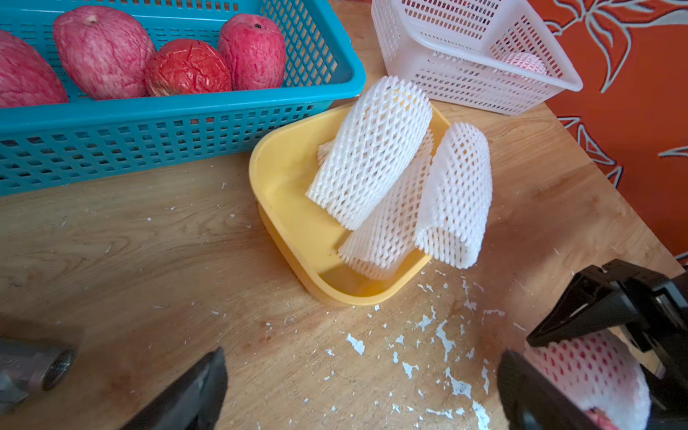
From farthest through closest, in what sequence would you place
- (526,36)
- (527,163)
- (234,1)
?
(526,36), (527,163), (234,1)

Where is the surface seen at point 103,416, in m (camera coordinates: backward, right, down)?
(-0.192, -0.150, 0.118)

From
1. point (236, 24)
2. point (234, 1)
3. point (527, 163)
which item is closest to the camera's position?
point (236, 24)

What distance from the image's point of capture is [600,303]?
7.86 inches

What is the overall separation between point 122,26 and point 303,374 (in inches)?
12.07

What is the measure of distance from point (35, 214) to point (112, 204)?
0.146ft

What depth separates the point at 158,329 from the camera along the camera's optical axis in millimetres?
219

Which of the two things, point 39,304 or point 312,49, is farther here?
point 312,49

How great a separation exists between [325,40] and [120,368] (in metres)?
0.302

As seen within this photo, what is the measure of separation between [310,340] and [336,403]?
1.97 inches

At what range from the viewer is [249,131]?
0.864 ft

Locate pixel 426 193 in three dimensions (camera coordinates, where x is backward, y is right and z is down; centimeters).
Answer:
(-24.4, 7.4, -1.8)

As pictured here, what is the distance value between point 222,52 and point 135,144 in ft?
0.440

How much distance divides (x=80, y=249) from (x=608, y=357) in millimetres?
402

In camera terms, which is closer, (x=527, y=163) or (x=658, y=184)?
(x=527, y=163)

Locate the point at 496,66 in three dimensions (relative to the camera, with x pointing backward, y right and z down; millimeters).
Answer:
(-360, 206, -189)

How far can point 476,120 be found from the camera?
472mm

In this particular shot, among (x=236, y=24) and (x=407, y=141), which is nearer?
(x=407, y=141)

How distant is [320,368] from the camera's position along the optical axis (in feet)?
0.787

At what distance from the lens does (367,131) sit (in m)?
0.248

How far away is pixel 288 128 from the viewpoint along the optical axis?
0.251 meters

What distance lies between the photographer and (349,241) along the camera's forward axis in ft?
0.902

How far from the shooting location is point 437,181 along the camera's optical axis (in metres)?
0.239
